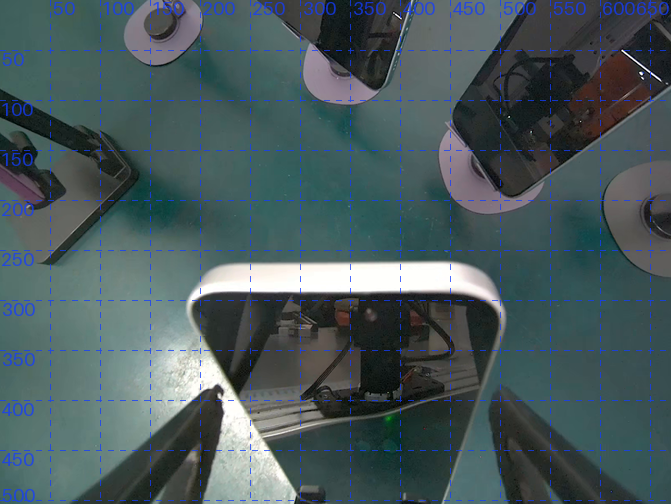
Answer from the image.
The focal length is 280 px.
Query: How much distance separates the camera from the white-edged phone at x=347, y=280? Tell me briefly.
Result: Somewhere near 5.7 cm.
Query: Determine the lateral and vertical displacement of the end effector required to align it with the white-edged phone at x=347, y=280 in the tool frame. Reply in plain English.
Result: 0.1 cm to the left and 5.5 cm up in the gripper's frame.
